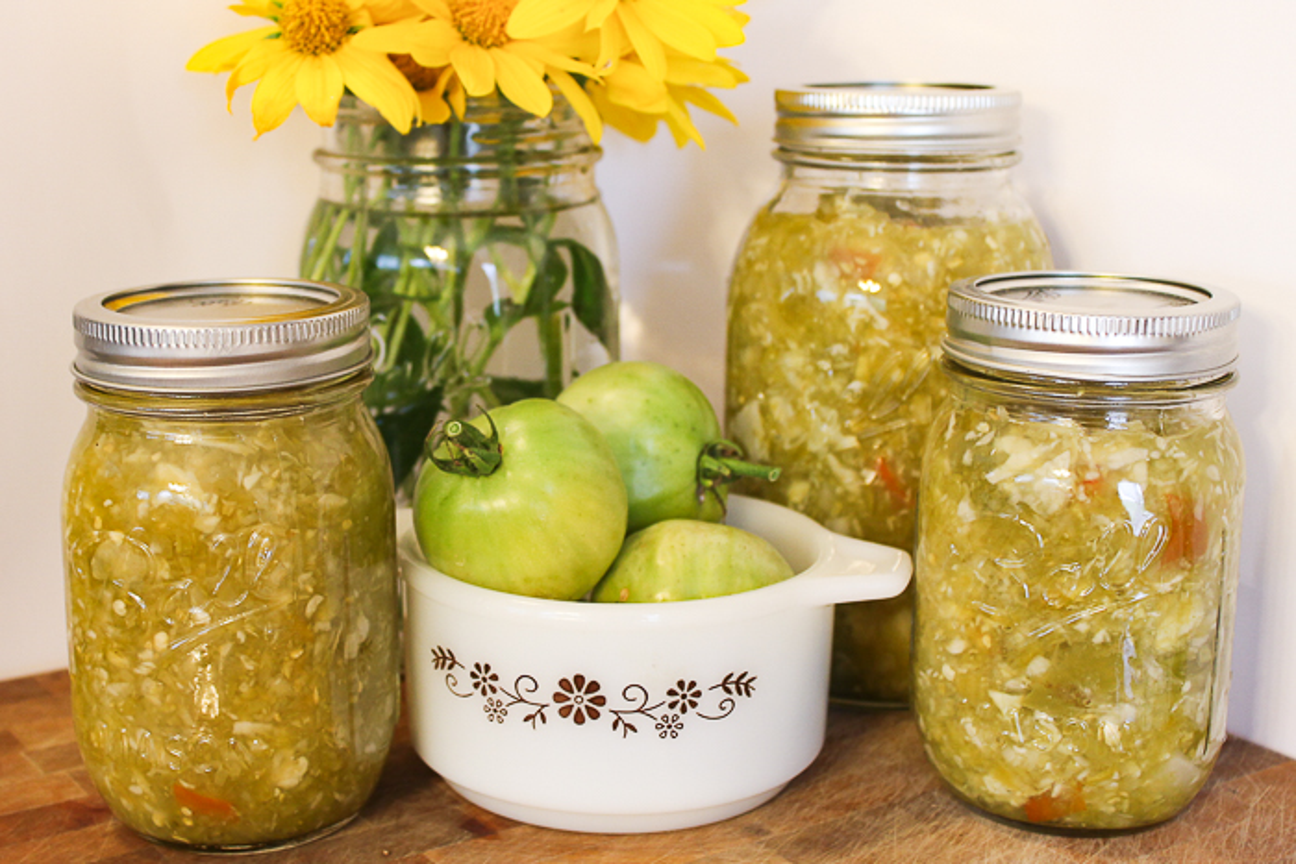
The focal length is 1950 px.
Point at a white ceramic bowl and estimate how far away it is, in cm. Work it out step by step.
Pixel: (634, 685)
Edges: (411, 726), (908, 581)
Apparent size = √((908 − 411)² + (726 − 581)²) = 518 px
True size ≈ 13.2 cm
Depth = focal length × true size ÷ apparent size = 1950 × 13.2 ÷ 518 = 49.7 cm
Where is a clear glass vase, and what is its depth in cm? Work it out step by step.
Pixel: (465, 258)
Edges: (443, 124), (491, 406)
Apparent size = √((491 − 443)² + (406 − 124)²) = 286 px
True size ≈ 8.6 cm
Depth = focal length × true size ÷ apparent size = 1950 × 8.6 ÷ 286 = 58.6 cm
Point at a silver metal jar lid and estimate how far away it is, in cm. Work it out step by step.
Pixel: (221, 335)
Edges: (76, 343), (365, 328)
Apparent size = √((365 − 76)² + (343 − 328)²) = 289 px
True size ≈ 6.9 cm
Depth = focal length × true size ÷ apparent size = 1950 × 6.9 ÷ 289 = 46.6 cm
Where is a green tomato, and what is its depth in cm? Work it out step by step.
Pixel: (661, 441)
Edges: (595, 369), (722, 517)
Apparent size = √((722 − 595)² + (517 − 369)²) = 195 px
True size ≈ 5.4 cm
Depth = focal length × true size ÷ apparent size = 1950 × 5.4 ÷ 195 = 54.0 cm
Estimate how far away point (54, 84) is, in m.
0.60
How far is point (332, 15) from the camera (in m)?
0.54
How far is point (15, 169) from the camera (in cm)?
59.7
